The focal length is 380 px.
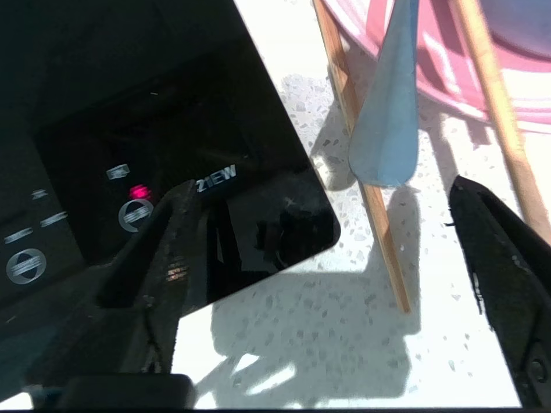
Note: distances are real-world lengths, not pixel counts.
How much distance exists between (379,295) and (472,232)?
0.059 metres

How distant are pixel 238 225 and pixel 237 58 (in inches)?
2.62

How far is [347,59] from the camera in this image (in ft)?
0.496

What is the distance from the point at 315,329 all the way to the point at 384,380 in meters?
0.035

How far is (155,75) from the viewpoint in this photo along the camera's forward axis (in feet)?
0.502

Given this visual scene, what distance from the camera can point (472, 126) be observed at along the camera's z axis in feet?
0.499

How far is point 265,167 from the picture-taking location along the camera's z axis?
0.480ft

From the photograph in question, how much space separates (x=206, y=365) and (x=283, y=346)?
0.103 ft

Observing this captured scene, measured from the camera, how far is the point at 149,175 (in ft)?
0.487

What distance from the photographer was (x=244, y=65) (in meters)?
0.152

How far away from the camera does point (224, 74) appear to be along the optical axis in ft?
0.497

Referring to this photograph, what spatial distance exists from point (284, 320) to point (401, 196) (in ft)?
0.227

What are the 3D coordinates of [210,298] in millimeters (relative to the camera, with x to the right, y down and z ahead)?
(-25, 35, 144)

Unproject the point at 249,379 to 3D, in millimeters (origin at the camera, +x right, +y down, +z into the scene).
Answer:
(-10, 69, 150)

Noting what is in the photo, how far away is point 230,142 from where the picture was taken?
148 mm

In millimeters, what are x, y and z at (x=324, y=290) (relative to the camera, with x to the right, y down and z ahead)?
(19, 34, 150)

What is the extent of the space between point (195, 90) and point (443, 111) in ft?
0.331

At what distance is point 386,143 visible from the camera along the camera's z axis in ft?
0.336
